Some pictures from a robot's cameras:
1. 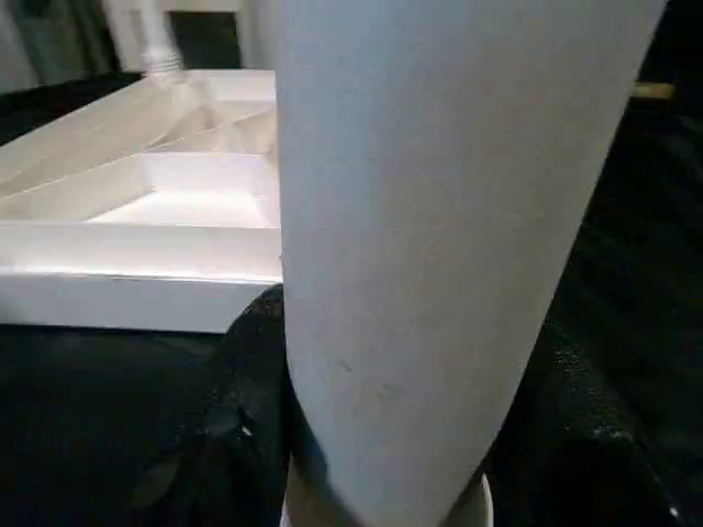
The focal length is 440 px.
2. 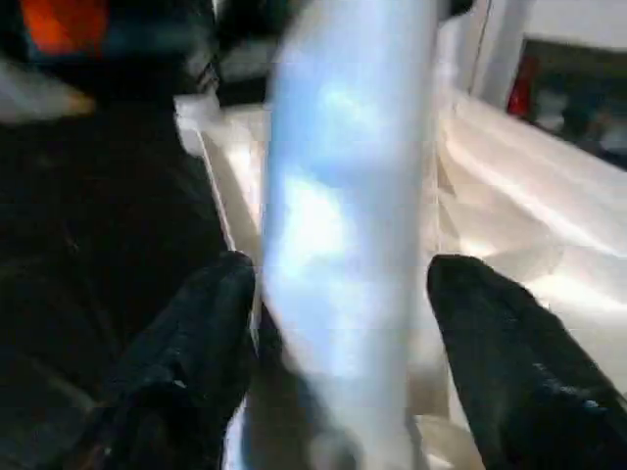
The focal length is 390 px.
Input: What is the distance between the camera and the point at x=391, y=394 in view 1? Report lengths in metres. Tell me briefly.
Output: The point at x=391, y=394 in view 1 sits about 0.062 m away.
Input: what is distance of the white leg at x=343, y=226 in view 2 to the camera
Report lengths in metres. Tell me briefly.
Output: It's roughly 0.092 m from the lens.
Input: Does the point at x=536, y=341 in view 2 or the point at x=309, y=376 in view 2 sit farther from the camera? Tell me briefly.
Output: The point at x=309, y=376 in view 2 is deeper.
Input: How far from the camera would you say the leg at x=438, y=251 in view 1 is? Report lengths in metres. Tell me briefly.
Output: Maybe 0.052 m.
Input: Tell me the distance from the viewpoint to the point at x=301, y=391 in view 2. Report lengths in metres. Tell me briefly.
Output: Looks like 0.088 m.
